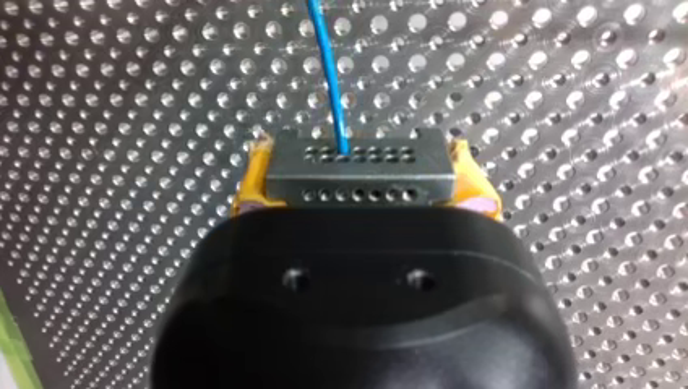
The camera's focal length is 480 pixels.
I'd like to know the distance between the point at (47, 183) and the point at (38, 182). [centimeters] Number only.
0.9
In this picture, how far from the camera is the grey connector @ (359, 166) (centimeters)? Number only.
11.4
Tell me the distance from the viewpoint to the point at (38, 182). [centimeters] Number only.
38.3
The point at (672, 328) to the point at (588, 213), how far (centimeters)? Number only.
9.5
